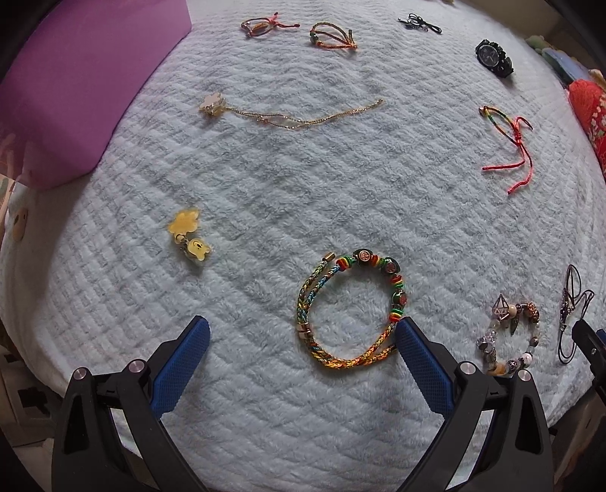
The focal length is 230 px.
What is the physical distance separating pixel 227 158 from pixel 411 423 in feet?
0.66

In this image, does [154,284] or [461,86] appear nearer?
[154,284]

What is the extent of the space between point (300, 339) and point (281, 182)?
8.7cm

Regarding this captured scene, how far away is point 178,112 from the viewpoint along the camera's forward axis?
0.15m

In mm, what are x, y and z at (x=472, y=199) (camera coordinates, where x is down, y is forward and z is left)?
(-37, 125, -116)

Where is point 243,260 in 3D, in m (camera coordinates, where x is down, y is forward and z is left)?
(0.004, 0.121, 0.032)

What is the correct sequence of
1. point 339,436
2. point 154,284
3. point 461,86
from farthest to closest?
point 461,86
point 154,284
point 339,436

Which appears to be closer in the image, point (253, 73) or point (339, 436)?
point (339, 436)

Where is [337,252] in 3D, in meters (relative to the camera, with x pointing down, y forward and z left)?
(0.000, 0.120, -0.018)

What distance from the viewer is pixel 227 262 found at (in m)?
0.12

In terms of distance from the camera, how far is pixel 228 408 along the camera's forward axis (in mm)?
104

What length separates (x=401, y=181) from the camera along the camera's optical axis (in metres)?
0.13

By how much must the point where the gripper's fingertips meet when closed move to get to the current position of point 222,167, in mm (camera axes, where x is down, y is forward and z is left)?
(-89, 4, 51)

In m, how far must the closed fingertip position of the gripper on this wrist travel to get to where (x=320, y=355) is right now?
0.03

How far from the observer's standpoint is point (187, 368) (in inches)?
3.33

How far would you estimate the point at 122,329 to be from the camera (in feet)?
0.38

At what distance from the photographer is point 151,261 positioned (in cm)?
12.3

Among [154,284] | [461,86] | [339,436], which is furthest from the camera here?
[461,86]

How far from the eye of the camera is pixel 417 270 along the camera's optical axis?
0.12 meters

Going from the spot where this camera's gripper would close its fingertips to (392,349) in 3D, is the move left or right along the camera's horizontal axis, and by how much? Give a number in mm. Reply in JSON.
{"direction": "right", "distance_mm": 47}

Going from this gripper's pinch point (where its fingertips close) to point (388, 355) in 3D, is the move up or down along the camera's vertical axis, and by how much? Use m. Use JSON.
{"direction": "down", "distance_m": 0.019}

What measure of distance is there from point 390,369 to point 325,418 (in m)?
0.04

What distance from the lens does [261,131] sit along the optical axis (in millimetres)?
138

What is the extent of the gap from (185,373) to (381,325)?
9.8 cm

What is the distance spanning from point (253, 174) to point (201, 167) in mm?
38

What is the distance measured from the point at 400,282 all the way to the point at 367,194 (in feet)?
0.17

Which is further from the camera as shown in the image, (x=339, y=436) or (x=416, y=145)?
(x=416, y=145)
